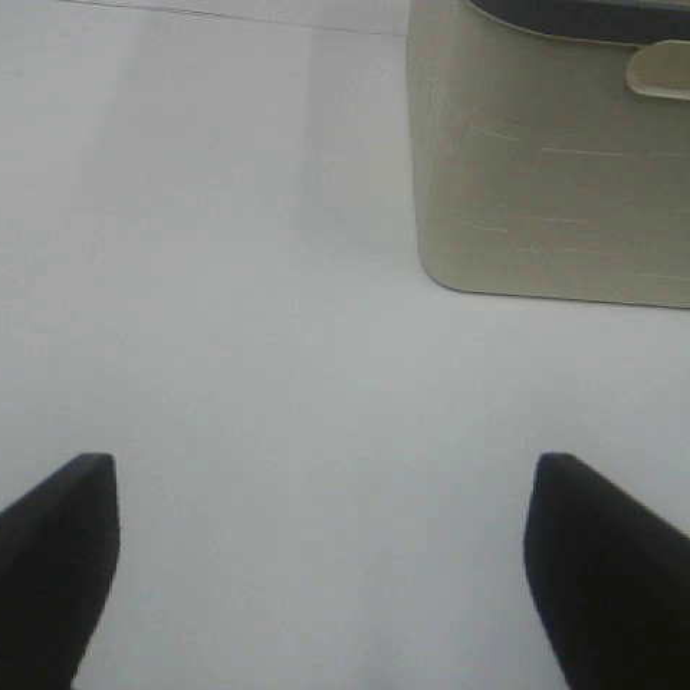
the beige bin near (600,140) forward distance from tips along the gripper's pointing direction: 22.4 centimeters
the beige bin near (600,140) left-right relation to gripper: right
